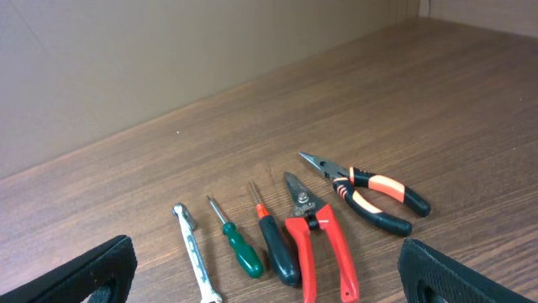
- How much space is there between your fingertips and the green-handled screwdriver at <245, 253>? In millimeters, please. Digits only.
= 180
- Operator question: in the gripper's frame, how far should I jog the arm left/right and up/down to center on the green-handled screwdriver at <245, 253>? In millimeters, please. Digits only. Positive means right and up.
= -21, -127
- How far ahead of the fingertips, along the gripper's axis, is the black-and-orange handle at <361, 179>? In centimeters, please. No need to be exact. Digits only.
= 19
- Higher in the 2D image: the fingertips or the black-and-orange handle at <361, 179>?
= the black-and-orange handle at <361, 179>
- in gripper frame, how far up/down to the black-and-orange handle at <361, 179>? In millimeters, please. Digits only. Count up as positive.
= -81
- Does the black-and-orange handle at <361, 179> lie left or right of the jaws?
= right
